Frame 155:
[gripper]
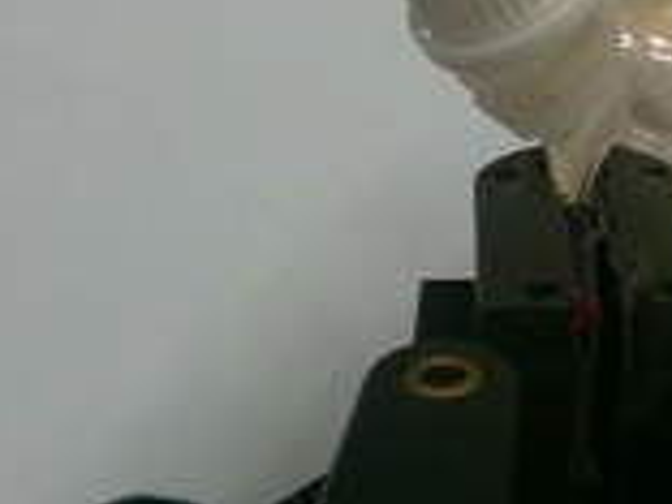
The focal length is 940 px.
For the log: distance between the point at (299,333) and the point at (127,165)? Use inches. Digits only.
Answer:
2.8
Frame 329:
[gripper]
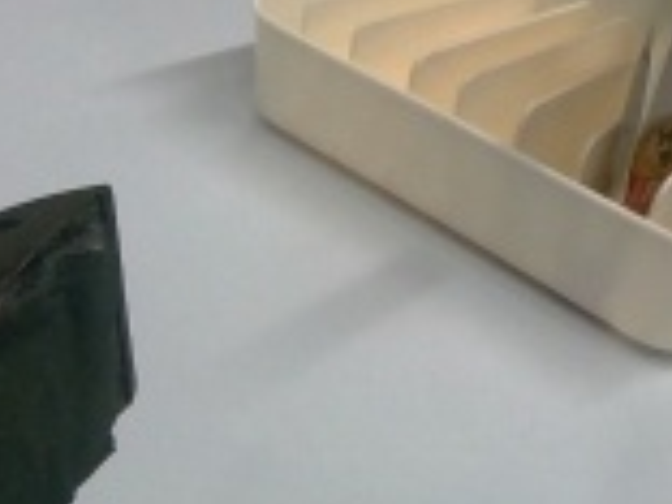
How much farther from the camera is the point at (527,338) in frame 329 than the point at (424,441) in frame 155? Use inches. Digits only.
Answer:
9.7
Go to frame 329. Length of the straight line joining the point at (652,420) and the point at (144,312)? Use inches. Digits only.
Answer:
6.3
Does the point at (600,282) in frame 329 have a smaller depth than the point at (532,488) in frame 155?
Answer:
no
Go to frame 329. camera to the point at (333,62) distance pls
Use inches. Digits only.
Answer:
13.7
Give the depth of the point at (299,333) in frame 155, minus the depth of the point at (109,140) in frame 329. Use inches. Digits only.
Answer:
-6.0
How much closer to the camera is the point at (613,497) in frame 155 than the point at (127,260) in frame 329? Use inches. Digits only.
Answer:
9.3
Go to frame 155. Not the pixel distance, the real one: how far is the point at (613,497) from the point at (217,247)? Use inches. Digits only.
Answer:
6.7
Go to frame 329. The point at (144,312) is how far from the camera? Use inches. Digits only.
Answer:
11.8
